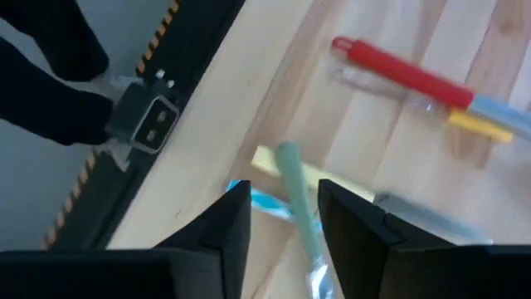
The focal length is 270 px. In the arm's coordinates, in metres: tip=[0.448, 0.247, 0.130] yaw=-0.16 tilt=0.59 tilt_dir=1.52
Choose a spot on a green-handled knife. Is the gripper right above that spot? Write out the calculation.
Green-handled knife: pixel (290, 169)
Going straight down, the gripper lands at: (288, 202)
Error right in the image ≈ 0.002 m
Error up in the image ≈ 0.027 m
Image right, in the arm's axes = (cos(yaw), sin(yaw)) = (cos(-0.16), sin(-0.16)) = (0.987, -0.159)
Image up, in the arm's axes = (-sin(yaw), cos(yaw)) = (0.159, 0.987)
Move = error right × image right + error up × image up = 0.002 × (0.987, -0.159) + 0.027 × (0.159, 0.987) = (0.006, 0.026) m
Target = tip + move = (0.448, 0.247) + (0.006, 0.026) = (0.454, 0.273) m
Distance to move = √(0.006² + 0.026²) = 0.027 m
Lined up (within 0.02 m)? 0.027 ≥ 0.02, so no
